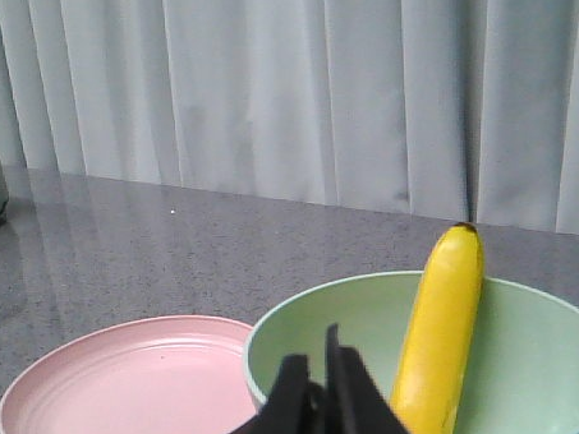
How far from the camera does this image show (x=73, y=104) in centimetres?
122.8

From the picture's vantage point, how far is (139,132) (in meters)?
1.146

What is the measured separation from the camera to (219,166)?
41.43 inches

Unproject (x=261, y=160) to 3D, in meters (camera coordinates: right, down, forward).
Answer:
(-0.045, -0.090, 1.003)

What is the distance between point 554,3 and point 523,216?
0.257 metres

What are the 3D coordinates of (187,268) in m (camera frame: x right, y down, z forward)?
(-0.120, 0.061, 0.742)

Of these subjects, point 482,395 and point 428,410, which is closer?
point 428,410

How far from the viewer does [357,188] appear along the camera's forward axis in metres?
0.911

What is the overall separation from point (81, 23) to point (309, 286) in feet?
2.431

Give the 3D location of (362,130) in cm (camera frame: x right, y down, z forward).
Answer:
(10.2, -12.1, 87.9)

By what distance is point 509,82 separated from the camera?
754 mm

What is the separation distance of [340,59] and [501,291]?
528 millimetres

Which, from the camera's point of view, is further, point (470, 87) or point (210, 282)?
point (470, 87)

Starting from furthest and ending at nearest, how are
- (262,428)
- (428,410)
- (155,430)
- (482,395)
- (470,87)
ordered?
(470,87) → (155,430) → (482,395) → (428,410) → (262,428)

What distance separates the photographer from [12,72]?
1285 mm

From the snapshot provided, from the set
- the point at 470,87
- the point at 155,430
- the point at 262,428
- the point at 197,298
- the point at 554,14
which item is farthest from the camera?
the point at 470,87

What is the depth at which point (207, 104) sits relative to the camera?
1.026m

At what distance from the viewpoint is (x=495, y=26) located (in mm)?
737

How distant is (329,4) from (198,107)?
0.977ft

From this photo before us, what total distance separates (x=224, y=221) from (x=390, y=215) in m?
0.238

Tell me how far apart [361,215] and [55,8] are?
70.6 centimetres

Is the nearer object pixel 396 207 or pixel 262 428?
pixel 262 428

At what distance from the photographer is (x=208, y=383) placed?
0.488 metres
